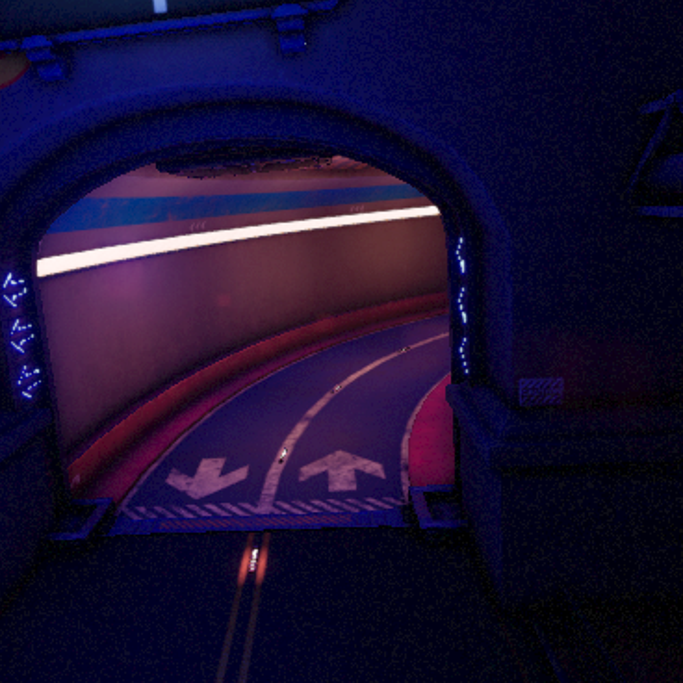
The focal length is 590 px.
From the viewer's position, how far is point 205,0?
10907 mm

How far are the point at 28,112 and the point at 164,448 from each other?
1545 centimetres

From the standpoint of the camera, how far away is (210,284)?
32554mm

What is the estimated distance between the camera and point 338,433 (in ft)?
83.0

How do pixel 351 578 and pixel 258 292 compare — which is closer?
pixel 351 578

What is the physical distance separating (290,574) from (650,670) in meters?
7.95

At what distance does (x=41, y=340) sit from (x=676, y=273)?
55.5 ft

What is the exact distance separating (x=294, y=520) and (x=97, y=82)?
1328cm

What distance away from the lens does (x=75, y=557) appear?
16.8m

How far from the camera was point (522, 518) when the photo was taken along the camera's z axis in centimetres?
1380

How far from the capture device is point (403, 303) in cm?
4825

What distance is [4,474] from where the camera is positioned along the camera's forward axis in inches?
592

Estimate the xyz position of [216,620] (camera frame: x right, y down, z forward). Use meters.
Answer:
(-3.05, 6.59, 14.19)

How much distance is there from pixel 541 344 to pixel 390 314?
34275 millimetres

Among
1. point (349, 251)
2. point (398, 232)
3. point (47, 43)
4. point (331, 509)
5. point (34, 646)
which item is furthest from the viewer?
point (398, 232)

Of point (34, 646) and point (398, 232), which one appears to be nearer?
point (34, 646)

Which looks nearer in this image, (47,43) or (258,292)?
(47,43)

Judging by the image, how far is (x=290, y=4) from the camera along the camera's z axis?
1081 centimetres

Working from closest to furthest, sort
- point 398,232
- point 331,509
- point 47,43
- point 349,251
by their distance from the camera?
point 47,43 < point 331,509 < point 349,251 < point 398,232

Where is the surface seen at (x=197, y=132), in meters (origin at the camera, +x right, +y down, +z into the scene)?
(-3.69, -5.32, 14.47)

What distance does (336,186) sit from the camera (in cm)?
3966

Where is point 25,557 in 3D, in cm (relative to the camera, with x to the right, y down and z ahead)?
(-887, 601, 1590)

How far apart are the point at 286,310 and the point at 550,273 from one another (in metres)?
27.9
